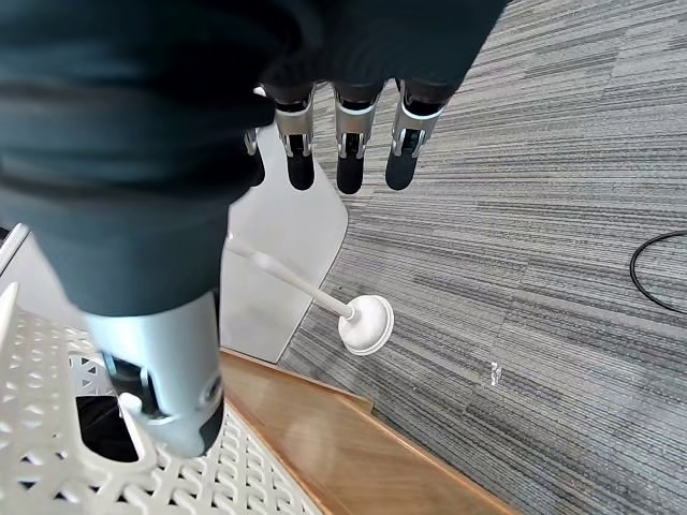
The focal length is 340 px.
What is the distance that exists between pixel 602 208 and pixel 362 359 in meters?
0.525

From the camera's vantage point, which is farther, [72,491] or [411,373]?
[411,373]

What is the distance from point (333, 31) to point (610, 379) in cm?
59.8

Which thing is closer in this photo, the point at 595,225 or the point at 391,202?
the point at 595,225

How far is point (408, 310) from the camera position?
75.1cm

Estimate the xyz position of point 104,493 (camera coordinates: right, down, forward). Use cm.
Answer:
(-5.9, 5.8, 9.0)

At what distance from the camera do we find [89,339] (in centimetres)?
22.2

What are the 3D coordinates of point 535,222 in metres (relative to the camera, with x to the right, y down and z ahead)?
(0.396, -0.098, 0.653)

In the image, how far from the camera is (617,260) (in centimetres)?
53.2

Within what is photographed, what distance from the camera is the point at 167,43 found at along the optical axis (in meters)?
0.042

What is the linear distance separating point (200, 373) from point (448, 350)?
63.9 cm

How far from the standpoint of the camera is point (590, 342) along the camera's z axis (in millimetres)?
506

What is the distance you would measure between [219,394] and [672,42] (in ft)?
3.214

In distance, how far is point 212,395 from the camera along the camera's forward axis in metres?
0.077

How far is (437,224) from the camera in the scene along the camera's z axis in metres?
0.813

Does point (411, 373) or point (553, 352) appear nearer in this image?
point (553, 352)

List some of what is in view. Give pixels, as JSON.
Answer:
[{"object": "white-based stand", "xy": [365, 325]}]

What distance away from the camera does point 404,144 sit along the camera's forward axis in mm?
156
